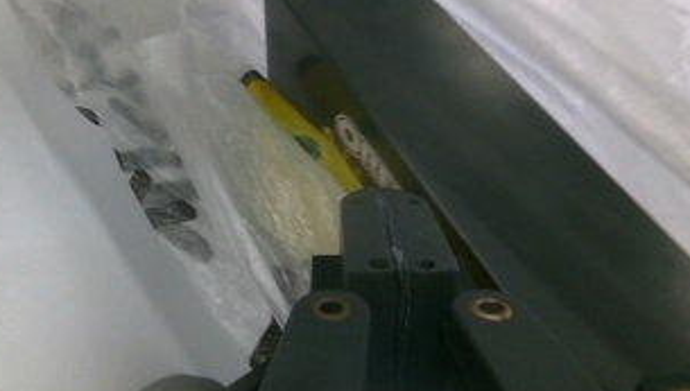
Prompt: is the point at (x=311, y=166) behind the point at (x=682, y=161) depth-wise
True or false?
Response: false

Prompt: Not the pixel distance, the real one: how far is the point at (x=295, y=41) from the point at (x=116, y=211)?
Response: 3.4 inches

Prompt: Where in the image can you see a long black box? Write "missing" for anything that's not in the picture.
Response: (x=539, y=166)

